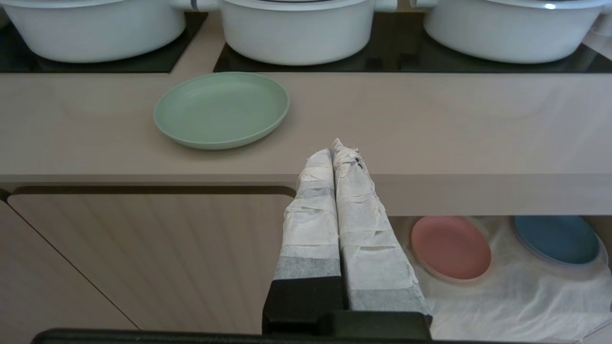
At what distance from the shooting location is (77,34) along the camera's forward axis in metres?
0.546

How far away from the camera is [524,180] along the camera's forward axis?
15.90 inches

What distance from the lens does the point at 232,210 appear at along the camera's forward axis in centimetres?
42.7

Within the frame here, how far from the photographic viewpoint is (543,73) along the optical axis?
0.578 m

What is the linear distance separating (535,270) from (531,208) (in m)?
0.423

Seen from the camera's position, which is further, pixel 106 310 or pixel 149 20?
pixel 106 310

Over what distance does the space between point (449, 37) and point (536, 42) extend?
15.1cm

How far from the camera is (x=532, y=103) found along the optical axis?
509 mm

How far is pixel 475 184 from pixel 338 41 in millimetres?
347

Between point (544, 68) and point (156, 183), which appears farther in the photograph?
point (544, 68)

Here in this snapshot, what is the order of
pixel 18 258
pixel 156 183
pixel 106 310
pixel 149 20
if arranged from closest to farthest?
pixel 156 183 → pixel 18 258 → pixel 149 20 → pixel 106 310

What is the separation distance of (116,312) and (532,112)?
91.2 cm

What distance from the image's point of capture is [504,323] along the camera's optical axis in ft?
2.468

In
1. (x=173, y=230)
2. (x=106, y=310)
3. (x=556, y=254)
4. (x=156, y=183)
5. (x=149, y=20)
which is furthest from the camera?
(x=556, y=254)

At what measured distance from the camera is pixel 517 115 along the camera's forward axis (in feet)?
1.590

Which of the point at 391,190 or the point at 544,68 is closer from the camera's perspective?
the point at 391,190

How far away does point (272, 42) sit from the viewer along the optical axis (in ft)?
1.823

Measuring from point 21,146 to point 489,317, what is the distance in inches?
38.59

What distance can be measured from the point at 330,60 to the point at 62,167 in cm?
46.0

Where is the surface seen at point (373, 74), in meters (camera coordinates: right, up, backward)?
(0.121, 0.185, -0.571)

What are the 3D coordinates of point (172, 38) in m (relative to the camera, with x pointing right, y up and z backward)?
(-0.286, 0.286, -0.649)

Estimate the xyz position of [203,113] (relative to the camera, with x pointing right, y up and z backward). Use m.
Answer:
(-0.162, 0.093, -0.480)

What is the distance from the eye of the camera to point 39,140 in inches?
17.22
